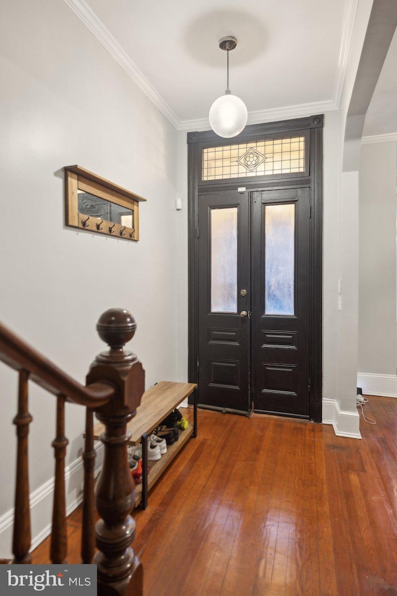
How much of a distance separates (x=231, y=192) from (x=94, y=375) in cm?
294

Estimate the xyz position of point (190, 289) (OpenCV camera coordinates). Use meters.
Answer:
(-0.08, -0.09, 3.62)

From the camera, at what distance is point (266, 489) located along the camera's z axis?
7.10ft

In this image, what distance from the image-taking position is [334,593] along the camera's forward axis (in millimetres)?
1430

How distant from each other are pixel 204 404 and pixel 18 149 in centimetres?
279

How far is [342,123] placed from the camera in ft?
9.73

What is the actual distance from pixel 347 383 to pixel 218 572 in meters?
1.90

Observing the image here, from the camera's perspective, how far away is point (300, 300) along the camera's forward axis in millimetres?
3283

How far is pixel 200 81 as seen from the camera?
9.38 feet

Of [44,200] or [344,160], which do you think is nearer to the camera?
[44,200]

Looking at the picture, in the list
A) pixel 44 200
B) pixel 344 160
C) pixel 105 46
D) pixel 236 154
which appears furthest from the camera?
pixel 236 154

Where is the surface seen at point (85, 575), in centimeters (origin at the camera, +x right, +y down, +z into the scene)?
(-24, 60, 76)

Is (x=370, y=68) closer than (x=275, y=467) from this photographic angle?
Yes

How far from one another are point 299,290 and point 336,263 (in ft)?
1.33

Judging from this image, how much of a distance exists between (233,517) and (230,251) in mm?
2290

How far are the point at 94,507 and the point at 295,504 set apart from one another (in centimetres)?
160

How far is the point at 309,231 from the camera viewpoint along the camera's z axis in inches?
128

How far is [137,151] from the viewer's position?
2.77 meters

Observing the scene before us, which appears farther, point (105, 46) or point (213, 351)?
point (213, 351)

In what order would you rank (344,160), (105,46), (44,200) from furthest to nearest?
(344,160)
(105,46)
(44,200)

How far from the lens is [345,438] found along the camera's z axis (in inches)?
114

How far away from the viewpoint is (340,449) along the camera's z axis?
2.70 m

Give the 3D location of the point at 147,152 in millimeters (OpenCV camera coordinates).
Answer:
(-428, -1217, 2951)
